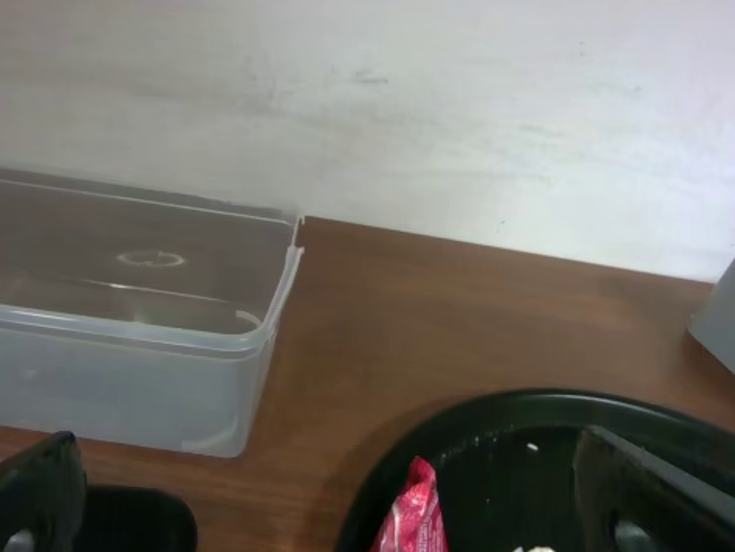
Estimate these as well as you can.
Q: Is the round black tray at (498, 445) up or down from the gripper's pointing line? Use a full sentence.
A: In the tool frame, the vertical direction toward the round black tray at (498, 445) is down.
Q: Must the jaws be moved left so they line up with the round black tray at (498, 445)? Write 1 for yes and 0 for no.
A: 0
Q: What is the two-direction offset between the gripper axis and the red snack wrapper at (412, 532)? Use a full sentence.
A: Pointing the fingers straight at the red snack wrapper at (412, 532) calls for a shift of 1.5 inches to the right and 5.3 inches down.
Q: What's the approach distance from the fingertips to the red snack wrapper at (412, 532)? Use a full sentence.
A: In the pointing direction, the distance still to close between the jaws and the red snack wrapper at (412, 532) is 3.4 inches.
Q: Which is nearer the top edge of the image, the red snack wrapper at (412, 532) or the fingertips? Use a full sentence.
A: The fingertips are closer to the top edge than the red snack wrapper at (412, 532).
